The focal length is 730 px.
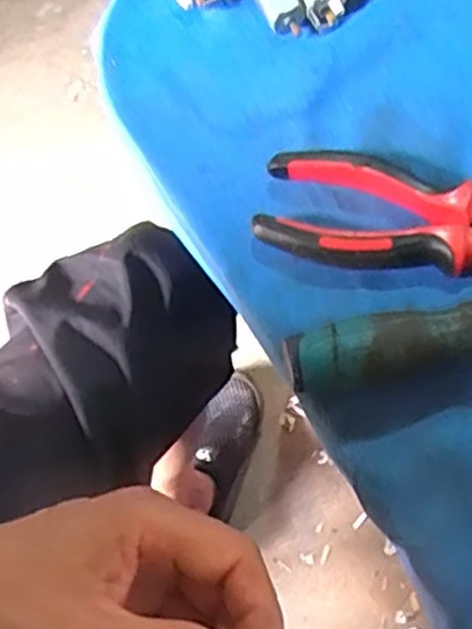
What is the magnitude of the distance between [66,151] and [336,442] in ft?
3.41

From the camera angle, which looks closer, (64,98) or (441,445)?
(441,445)

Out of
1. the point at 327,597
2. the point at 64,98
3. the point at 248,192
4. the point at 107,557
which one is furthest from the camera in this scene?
the point at 64,98

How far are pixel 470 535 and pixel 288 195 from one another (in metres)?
0.18

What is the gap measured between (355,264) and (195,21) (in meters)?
0.17

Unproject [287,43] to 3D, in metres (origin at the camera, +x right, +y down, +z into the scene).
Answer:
(0.028, -0.146, 0.394)

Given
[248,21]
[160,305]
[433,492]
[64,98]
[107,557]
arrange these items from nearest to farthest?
[107,557]
[433,492]
[248,21]
[160,305]
[64,98]

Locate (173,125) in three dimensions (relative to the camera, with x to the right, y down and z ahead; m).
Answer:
(-0.031, -0.096, 0.379)

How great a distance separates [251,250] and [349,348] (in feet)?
0.27

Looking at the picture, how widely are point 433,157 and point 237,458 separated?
62.1cm

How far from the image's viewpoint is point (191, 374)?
524mm

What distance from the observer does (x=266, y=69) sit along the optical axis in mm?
388

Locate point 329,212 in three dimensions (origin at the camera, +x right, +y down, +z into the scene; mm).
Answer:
(46, -50, 355)

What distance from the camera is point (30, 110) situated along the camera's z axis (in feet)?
3.97

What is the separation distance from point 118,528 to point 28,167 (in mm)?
1079

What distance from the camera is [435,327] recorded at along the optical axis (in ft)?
0.99

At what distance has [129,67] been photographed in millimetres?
403

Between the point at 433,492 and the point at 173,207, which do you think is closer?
the point at 433,492

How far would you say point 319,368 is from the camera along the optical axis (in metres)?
0.30

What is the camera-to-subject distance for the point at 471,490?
0.30 metres

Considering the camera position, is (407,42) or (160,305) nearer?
(407,42)

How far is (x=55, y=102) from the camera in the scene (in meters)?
1.20

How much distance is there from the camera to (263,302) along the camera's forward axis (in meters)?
0.35
